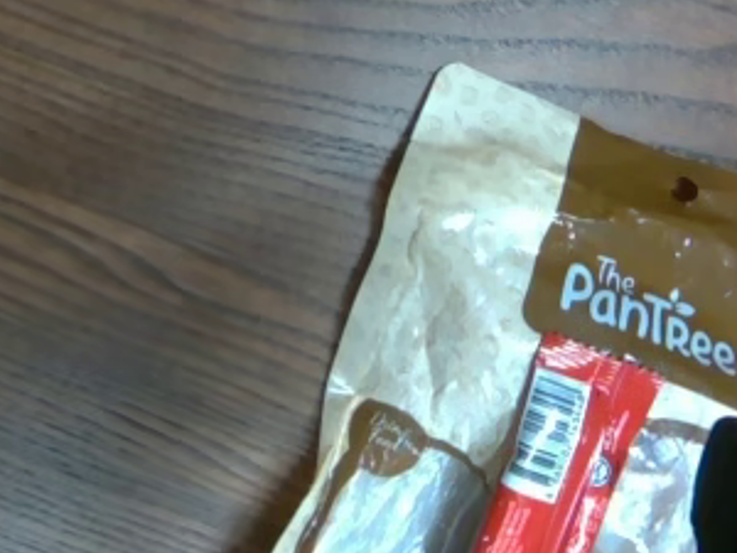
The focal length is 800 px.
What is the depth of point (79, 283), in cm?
23.7
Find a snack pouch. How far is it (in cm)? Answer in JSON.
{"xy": [568, 232], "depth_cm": 21.9}
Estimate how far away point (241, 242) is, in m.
0.237
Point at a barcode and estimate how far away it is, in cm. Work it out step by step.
Location: (558, 396)
Opposite edges: (530, 494), (565, 376)
Span in pixels = sqrt((565 - 530)^2 + (494 - 376)^2) = 123 px
True span ≈ 3.2 cm
Distance = focal length * true span / span in pixels = 800 * 3.2 / 123 = 20.8 cm
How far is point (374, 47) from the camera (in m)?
0.233
